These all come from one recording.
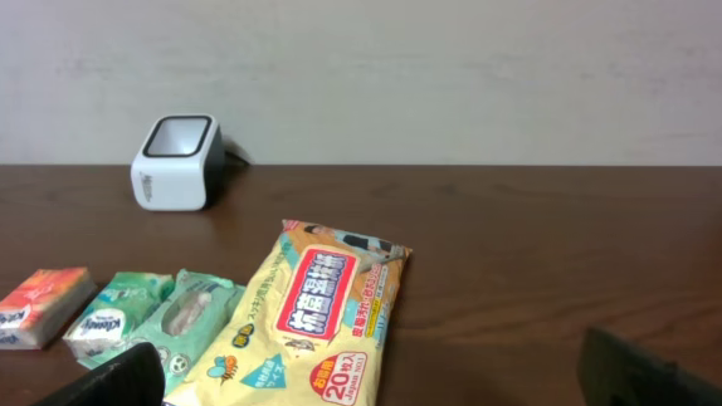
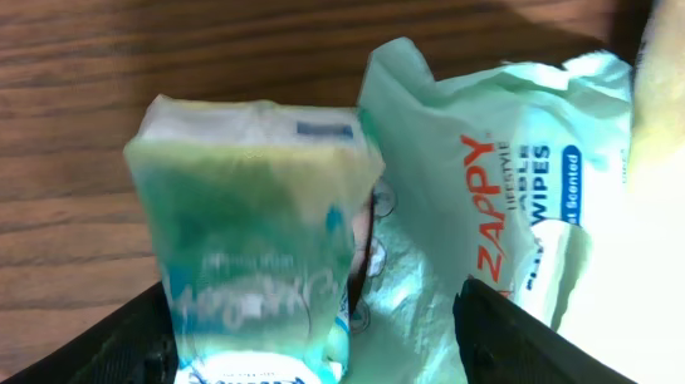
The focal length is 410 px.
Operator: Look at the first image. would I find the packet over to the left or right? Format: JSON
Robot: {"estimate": "left"}
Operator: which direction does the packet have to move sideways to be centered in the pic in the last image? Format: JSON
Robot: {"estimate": "left"}
